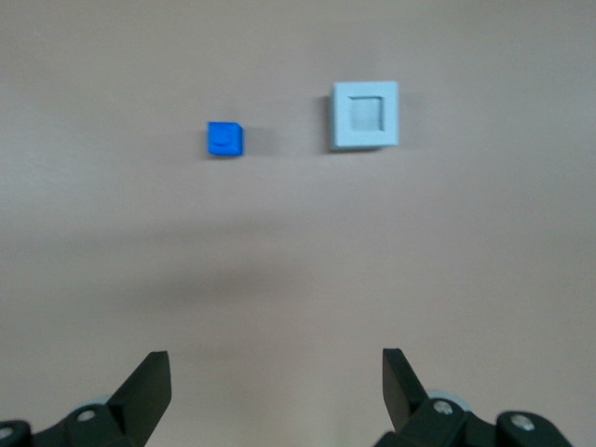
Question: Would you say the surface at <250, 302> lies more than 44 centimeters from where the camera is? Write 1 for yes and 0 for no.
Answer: 1

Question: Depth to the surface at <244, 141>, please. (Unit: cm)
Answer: 59.3 centimeters.

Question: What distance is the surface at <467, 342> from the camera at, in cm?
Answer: 66.0 centimeters.

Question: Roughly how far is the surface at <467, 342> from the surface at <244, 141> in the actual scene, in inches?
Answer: 21.3 inches.

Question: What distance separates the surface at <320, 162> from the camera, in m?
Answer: 0.604 meters.

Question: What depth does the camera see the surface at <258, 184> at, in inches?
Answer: 23.8 inches.

